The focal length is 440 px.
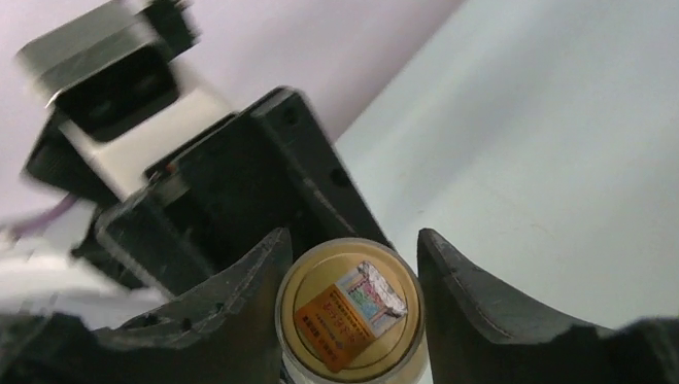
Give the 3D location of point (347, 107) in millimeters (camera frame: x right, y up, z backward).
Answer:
(15, 150, -787)

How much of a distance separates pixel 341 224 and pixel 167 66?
91 millimetres

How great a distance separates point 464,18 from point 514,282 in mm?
434

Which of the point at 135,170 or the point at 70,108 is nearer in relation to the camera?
the point at 70,108

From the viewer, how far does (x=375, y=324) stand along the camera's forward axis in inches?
4.55

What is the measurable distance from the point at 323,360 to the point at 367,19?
0.671 meters

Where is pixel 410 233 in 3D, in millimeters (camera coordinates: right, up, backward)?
(92, -53, -570)

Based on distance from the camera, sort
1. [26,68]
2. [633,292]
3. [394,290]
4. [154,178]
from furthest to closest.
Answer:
[633,292], [154,178], [26,68], [394,290]

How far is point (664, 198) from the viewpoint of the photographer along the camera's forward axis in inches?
15.44

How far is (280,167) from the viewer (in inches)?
7.73

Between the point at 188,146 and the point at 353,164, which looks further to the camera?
the point at 353,164

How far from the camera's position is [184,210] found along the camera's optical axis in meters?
0.188

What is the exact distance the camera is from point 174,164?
7.15 inches

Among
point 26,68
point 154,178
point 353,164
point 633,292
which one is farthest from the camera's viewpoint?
point 353,164

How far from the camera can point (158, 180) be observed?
7.22 inches

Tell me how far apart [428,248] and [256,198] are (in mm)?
95

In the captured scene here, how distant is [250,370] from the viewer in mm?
89

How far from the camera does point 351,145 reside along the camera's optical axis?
28.75 inches

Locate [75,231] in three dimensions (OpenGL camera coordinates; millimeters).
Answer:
(-182, -27, -312)

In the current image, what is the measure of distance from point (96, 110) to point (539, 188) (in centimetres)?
44.2

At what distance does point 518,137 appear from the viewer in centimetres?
52.4

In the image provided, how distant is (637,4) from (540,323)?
1.910 feet

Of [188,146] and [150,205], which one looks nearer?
[150,205]
